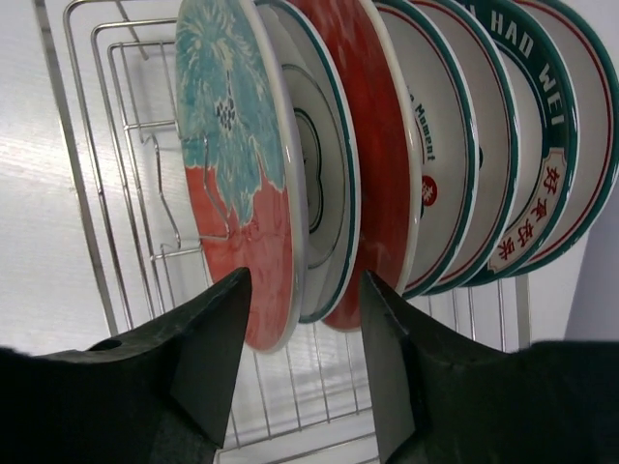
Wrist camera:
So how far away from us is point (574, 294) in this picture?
46.2 centimeters
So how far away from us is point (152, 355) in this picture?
6.7 centimeters
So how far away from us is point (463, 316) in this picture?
41.8 centimeters
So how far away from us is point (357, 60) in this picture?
16.0 centimeters
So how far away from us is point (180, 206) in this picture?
33.9 centimeters
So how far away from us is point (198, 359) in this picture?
8.6 centimeters
